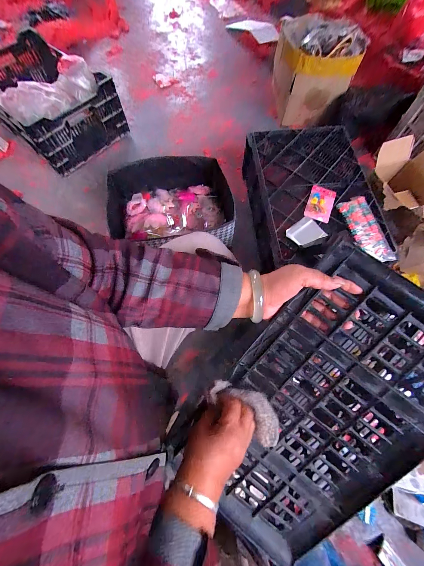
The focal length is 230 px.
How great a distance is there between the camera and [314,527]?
0.362 m

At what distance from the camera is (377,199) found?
0.784 meters

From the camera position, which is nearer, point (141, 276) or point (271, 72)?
point (141, 276)

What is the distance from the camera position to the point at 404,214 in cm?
72.9

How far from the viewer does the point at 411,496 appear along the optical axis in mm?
599

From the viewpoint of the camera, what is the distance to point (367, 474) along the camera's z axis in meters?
0.334

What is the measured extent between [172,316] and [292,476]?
12.64 inches

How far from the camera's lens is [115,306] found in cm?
28.0

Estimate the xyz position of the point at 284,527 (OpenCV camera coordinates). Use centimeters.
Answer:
(11.8, 39.8, 37.5)

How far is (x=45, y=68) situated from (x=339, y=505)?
6.538 feet

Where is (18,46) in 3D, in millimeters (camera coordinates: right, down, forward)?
(-1021, -1250, 1214)

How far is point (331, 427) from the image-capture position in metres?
0.341

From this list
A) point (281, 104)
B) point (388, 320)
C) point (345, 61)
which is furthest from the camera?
point (281, 104)

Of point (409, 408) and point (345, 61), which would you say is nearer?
point (409, 408)

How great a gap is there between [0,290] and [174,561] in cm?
28.0

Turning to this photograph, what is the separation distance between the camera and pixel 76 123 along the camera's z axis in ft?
3.223

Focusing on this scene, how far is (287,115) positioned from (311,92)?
0.127m

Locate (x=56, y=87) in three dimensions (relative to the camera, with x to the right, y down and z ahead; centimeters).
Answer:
(-71.8, -90.1, 105.9)

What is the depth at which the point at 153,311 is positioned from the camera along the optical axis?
29.5 cm

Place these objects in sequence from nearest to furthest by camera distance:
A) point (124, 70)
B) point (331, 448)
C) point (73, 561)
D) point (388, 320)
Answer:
point (73, 561)
point (388, 320)
point (331, 448)
point (124, 70)

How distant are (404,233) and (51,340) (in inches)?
38.25

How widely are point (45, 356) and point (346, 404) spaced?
1.236 feet

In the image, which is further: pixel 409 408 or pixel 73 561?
pixel 409 408
